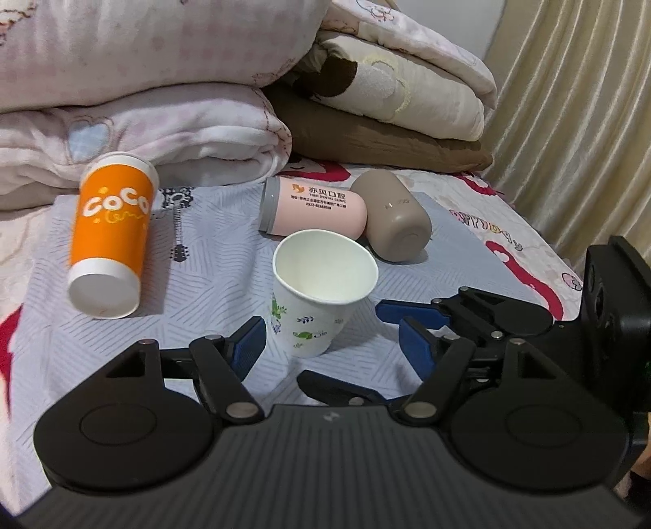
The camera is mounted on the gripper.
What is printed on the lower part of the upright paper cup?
It has small green cartoon-like prints on a white background.

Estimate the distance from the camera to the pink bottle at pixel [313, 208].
30.0 cm

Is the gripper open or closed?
It is open.

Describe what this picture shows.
A black gripper with blue pads faces paper cups and two bottle-like containers on a pale patterned cloth, with folded bedding and a curtain behind.

